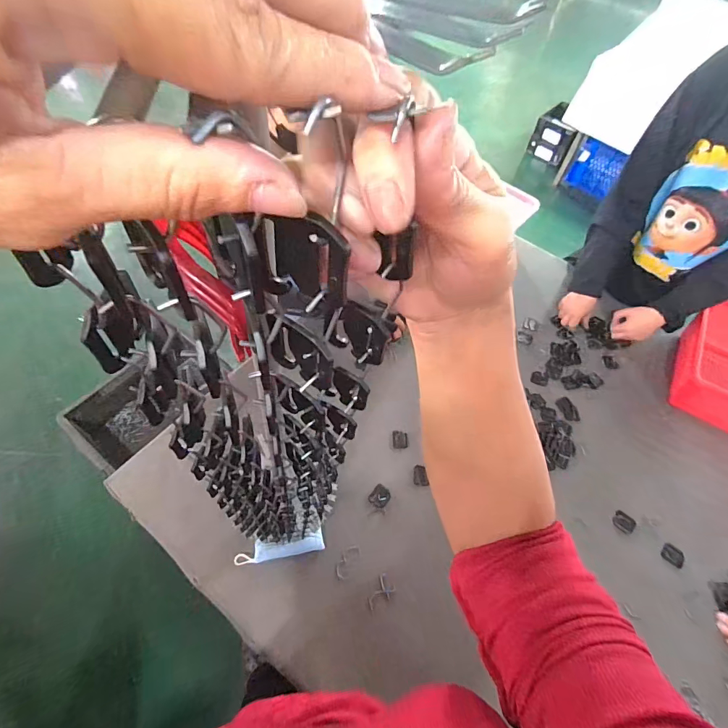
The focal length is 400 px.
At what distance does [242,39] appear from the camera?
70mm

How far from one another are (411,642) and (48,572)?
1.26m

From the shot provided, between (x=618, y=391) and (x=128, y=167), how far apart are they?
1.17 metres

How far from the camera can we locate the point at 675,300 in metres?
0.99

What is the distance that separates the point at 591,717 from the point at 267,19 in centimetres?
29.3

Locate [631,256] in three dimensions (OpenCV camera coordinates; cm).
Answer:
(69.6, -28.0, 104.8)

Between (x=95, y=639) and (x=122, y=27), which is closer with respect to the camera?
(x=122, y=27)

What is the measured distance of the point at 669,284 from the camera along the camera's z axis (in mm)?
989

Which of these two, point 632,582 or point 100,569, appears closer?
point 632,582

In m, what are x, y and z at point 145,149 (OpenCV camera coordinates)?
(-0.041, -0.041, 0.076)

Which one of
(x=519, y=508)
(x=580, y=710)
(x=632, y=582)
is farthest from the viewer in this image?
(x=632, y=582)

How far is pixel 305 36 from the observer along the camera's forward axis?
78 millimetres

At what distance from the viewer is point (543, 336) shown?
3.497 feet

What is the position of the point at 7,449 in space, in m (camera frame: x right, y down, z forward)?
(-1.245, 0.300, 1.406)

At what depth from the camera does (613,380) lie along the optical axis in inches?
40.31

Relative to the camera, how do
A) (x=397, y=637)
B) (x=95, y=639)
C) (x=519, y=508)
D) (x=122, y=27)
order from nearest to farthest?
1. (x=122, y=27)
2. (x=519, y=508)
3. (x=397, y=637)
4. (x=95, y=639)

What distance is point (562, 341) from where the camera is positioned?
1.06 metres

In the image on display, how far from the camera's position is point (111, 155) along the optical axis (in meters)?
0.07

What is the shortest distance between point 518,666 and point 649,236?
1.09 m

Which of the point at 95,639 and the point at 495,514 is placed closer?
the point at 495,514

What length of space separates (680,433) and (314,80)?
1226 millimetres

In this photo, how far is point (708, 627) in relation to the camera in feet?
2.44

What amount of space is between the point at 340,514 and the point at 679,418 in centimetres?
87.8
